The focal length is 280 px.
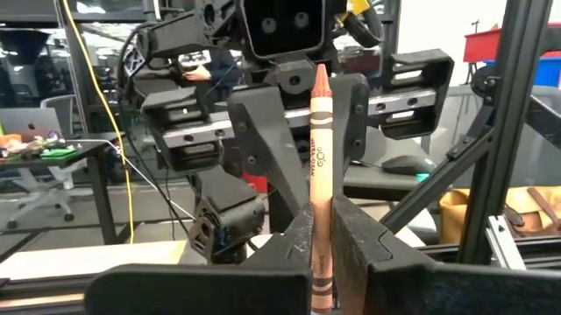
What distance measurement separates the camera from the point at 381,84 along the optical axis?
177mm

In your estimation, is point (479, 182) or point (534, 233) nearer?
point (479, 182)

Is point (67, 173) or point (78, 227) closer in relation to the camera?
point (78, 227)

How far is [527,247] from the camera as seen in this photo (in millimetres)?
462

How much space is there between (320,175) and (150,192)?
2.802 meters

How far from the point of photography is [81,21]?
105.50 inches

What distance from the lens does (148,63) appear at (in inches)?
15.55

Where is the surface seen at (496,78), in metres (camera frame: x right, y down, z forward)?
(0.257, -0.099, 0.338)

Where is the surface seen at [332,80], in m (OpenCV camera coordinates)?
(0.026, -0.042, 0.151)

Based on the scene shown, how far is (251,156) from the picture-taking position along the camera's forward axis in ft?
0.536

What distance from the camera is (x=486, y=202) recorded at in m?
0.374

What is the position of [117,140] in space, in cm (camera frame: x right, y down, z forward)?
(-115.0, -13.9, 195.2)

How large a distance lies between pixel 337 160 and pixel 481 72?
34.1 centimetres

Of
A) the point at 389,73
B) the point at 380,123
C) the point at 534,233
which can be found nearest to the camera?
the point at 389,73

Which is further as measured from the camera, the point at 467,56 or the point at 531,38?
the point at 467,56

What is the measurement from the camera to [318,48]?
0.171 metres

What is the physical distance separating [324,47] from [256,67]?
0.043 meters

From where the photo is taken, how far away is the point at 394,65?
0.162m

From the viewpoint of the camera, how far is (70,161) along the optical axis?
1429 mm

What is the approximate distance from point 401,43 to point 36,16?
139.96 inches

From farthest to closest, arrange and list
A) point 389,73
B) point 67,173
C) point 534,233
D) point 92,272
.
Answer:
point 67,173
point 534,233
point 92,272
point 389,73

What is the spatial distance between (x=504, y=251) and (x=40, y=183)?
3.020 metres

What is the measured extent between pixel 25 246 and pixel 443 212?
100.85 inches
